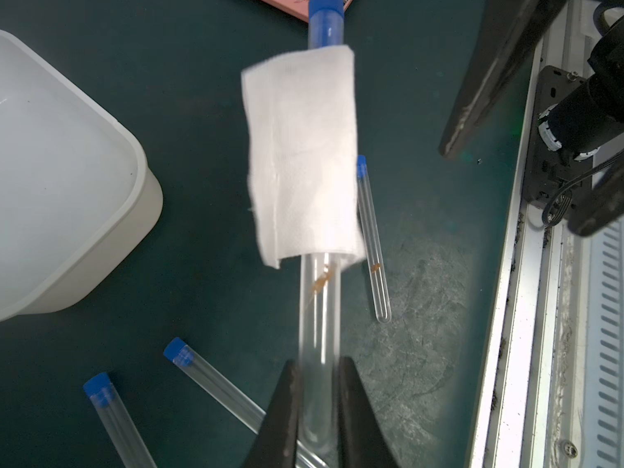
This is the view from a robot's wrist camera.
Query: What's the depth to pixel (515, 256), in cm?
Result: About 29.1 centimeters.
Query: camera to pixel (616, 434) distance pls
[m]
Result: About 0.242 meters.
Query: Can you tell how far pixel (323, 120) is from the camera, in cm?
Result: 9.0 centimeters, roughly.
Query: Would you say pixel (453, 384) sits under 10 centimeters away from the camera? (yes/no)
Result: No
